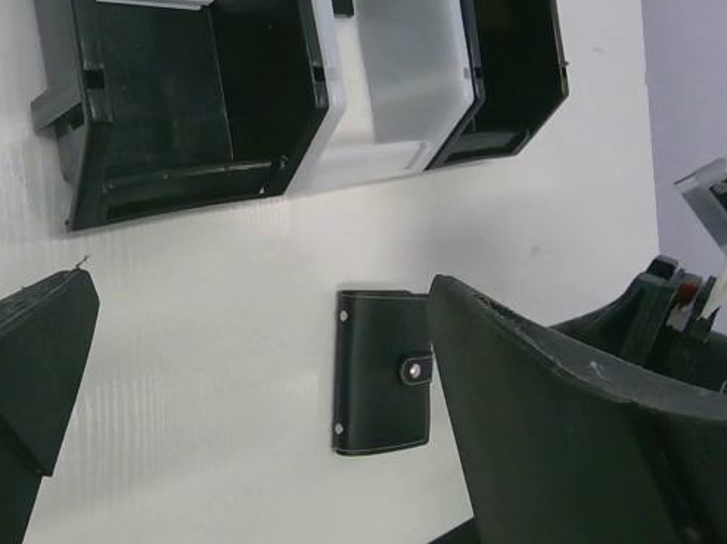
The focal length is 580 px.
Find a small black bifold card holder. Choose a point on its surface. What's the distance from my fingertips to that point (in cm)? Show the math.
Where the fingertips would meet: pixel (259, 282), depth ≈ 15.0 cm
Small black bifold card holder: pixel (384, 347), depth ≈ 38.3 cm
Ahead = object depth − fingertip depth = 38.3 − 15.0 = 23.3 cm
Right of the fingertips ≈ 7.5 cm
Down from the fingertips ≈ 6.9 cm
Total distance = √(ahead² + right² + down²) = √(23.3² + 7.5² + 6.9²) = 25.4 cm
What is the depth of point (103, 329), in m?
0.291
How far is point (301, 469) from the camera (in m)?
0.359
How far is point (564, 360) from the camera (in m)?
0.087
